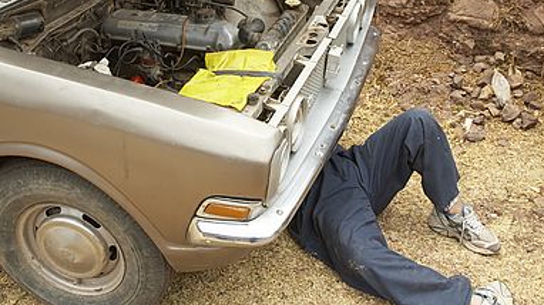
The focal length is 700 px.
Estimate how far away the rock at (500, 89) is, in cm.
479.3
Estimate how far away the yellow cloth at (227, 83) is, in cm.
284.2
